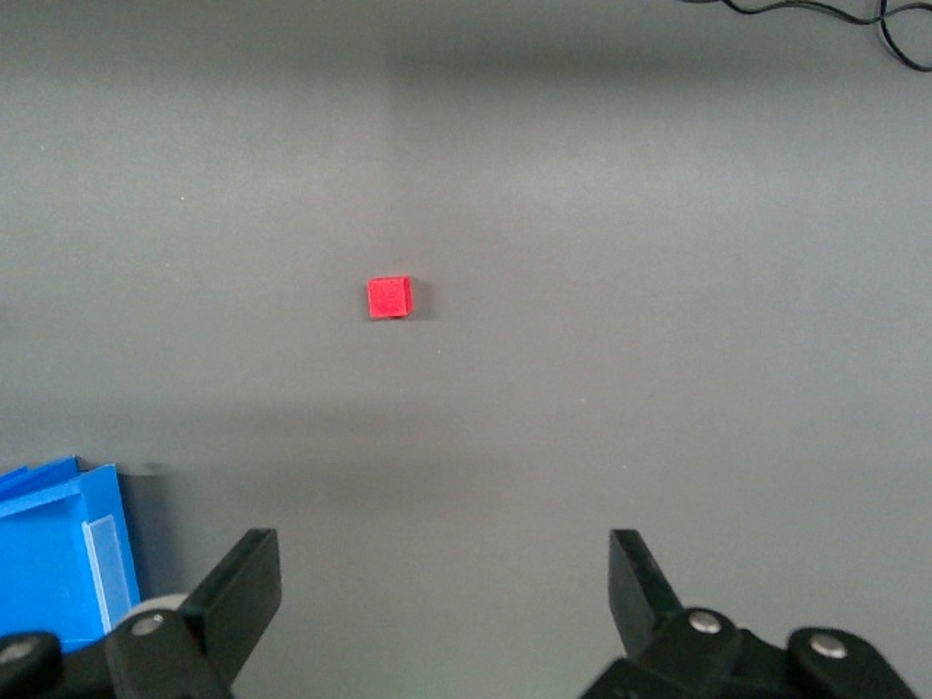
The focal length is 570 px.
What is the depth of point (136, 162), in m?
0.57
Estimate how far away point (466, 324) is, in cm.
58.4
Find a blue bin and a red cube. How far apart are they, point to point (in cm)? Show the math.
Blue bin: at (66, 554), depth ≈ 63.3 cm
Red cube: at (389, 299), depth ≈ 56.1 cm
Offset across the image ≈ 47.2 cm
Depth offset = 63.3 − 56.1 = 7.2 cm
Distance = √(offset across the image² + depth offset²) = √(47.2² + 7.2²) = 47.7 cm
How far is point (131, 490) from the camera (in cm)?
63.1
